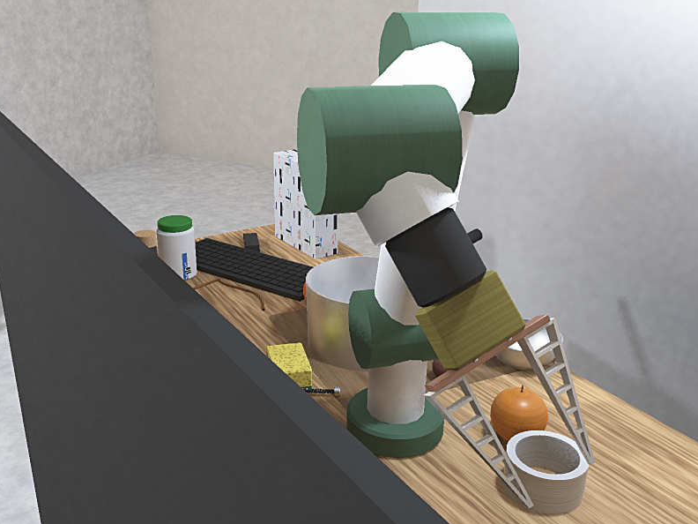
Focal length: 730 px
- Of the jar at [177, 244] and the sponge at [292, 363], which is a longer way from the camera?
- The jar.
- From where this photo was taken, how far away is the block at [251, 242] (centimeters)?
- 160.7 centimeters.
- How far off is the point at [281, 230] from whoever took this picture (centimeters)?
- 166.7 centimeters.
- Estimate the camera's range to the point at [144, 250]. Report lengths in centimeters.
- 61.0 centimeters.
